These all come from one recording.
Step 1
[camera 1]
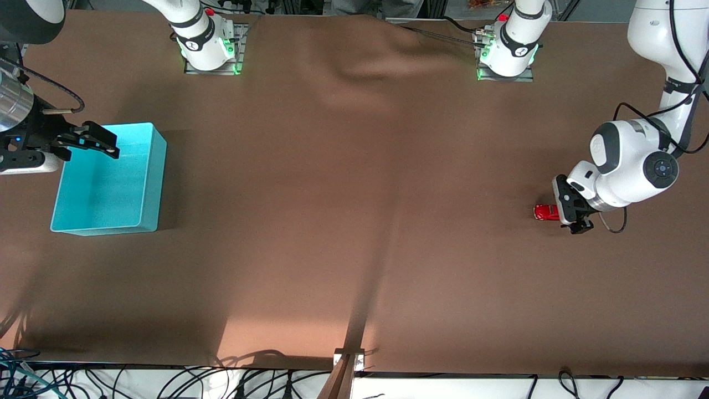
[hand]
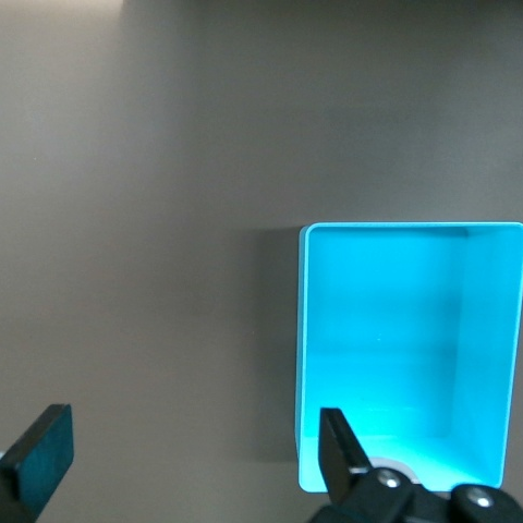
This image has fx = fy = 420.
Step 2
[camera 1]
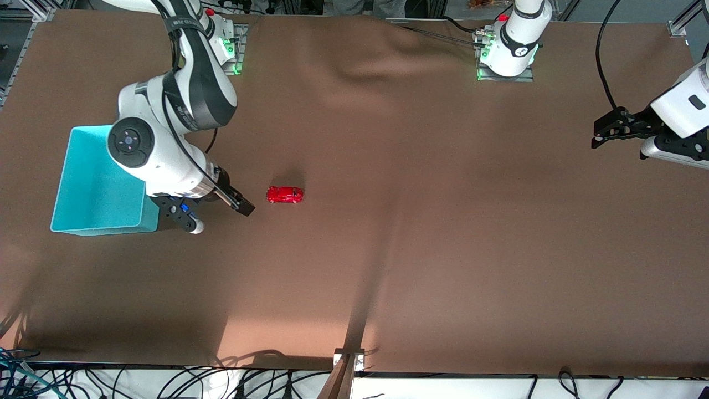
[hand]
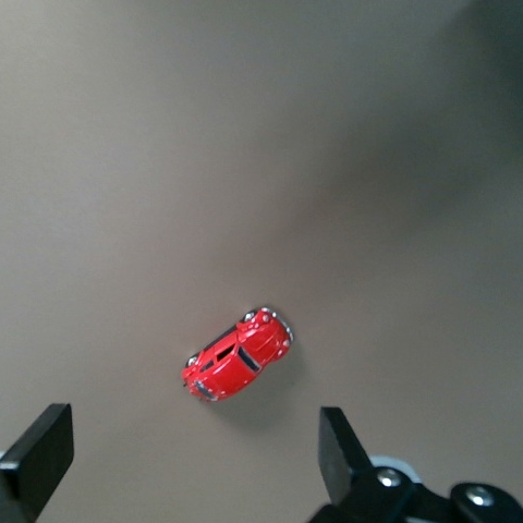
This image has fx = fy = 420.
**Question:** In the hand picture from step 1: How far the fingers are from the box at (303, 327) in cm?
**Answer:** 34.7cm

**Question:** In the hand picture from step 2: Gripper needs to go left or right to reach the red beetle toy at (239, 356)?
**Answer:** right

